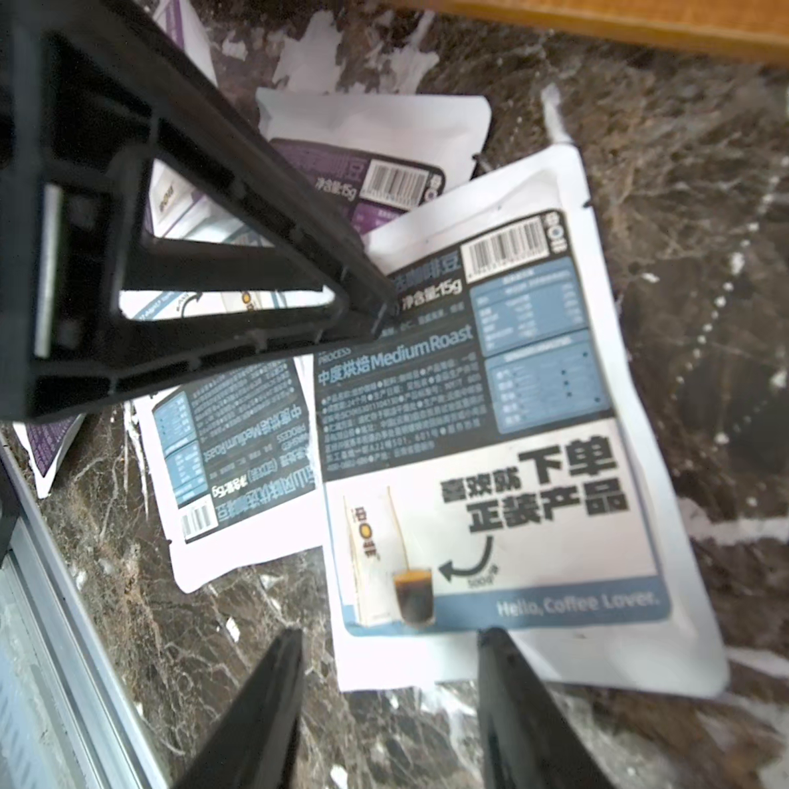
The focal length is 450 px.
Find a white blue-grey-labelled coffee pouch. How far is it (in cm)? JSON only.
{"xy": [498, 449], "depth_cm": 11.8}
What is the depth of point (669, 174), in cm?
10.8
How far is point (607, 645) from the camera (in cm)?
10.8
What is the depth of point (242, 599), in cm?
17.8
